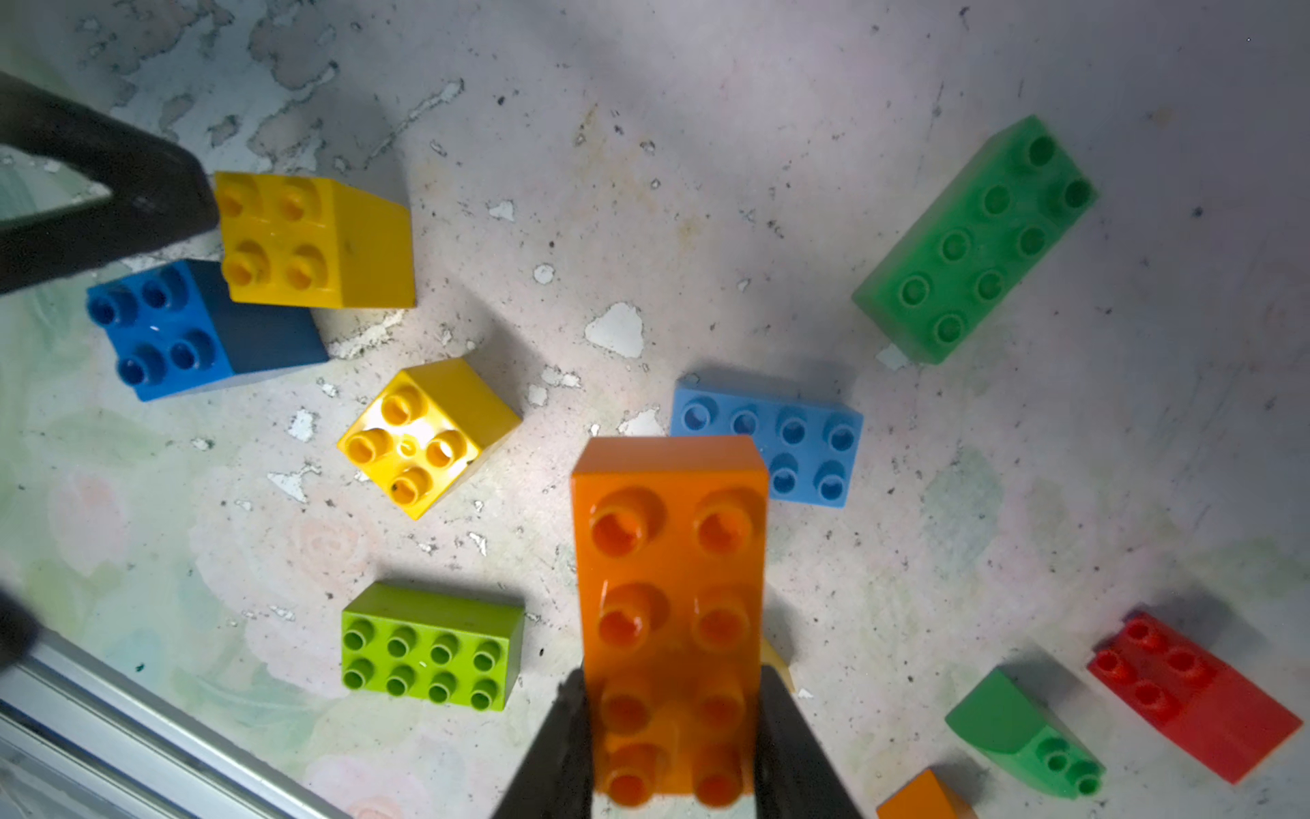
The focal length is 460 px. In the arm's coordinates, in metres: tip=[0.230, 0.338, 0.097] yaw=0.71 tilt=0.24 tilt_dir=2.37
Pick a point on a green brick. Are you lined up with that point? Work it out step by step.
Green brick: pixel (430, 646)
Going straight down, the gripper lands at: (665, 687)
Gap right in the picture ≈ -0.090 m
Gap up in the picture ≈ -0.044 m, after correcting for the viewing angle (in raw pixels, the point is above the landing spot)
Picture right, in the arm's axes = (cos(yaw), sin(yaw)) = (cos(0.71), sin(0.71)) = (0.758, 0.652)
Picture up, in the arm's axes = (-sin(yaw), cos(yaw)) = (-0.652, 0.758)
Move = gap right * picture right + gap up * picture up = -0.090 * (0.758, 0.652) + (-0.044) * (-0.652, 0.758) = (-0.040, -0.092) m
Target = tip + move = (0.230, 0.338) + (-0.040, -0.092) = (0.190, 0.246) m
Length of the move = sqrt((-0.040)^2 + (-0.092)^2) = 0.100 m
Lined up (within 0.02 m)? 0.100 >= 0.02, so no
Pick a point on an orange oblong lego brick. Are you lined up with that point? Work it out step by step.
Orange oblong lego brick: pixel (671, 499)
Going straight down, the gripper lands at: (665, 687)
Gap right in the picture ≈ 0.001 m
Gap up in the picture ≈ 0.044 m
Picture right, in the arm's axes = (cos(yaw), sin(yaw)) = (cos(0.71), sin(0.71)) = (0.758, 0.652)
Picture up, in the arm's axes = (-sin(yaw), cos(yaw)) = (-0.652, 0.758)
Move = gap right * picture right + gap up * picture up = 0.001 * (0.758, 0.652) + 0.044 * (-0.652, 0.758) = (-0.028, 0.034) m
Target = tip + move = (0.230, 0.338) + (-0.028, 0.034) = (0.202, 0.372) m
Length of the move = sqrt((-0.028)^2 + 0.034^2) = 0.044 m
Lined up (within 0.02 m)? 0.044 >= 0.02, so no
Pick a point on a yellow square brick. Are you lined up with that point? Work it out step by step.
Yellow square brick: pixel (316, 240)
Going straight down, the gripper lands at: (665, 687)
Gap right in the picture ≈ -0.095 m
Gap up in the picture ≈ 0.087 m
Picture right, in the arm's axes = (cos(yaw), sin(yaw)) = (cos(0.71), sin(0.71)) = (0.758, 0.652)
Picture up, in the arm's axes = (-sin(yaw), cos(yaw)) = (-0.652, 0.758)
Move = gap right * picture right + gap up * picture up = -0.095 * (0.758, 0.652) + 0.087 * (-0.652, 0.758) = (-0.129, 0.004) m
Target = tip + move = (0.230, 0.338) + (-0.129, 0.004) = (0.101, 0.342) m
Length of the move = sqrt((-0.129)^2 + 0.004^2) = 0.129 m
Lined up (within 0.02 m)? 0.129 >= 0.02, so no
